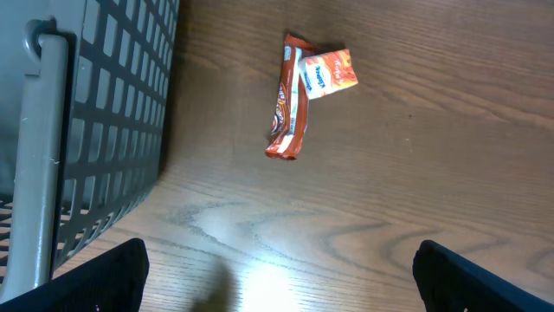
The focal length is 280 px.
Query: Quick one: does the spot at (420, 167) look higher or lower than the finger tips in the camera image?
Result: higher
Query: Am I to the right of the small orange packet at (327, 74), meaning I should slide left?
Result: no
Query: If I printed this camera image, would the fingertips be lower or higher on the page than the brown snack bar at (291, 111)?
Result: lower
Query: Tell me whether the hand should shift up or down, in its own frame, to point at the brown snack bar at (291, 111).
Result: down
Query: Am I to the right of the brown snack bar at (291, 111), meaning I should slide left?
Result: no
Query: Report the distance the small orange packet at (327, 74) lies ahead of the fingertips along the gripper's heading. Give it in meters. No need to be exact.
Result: 0.30 m
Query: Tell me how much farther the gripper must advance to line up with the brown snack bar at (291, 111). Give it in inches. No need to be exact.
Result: 12 in
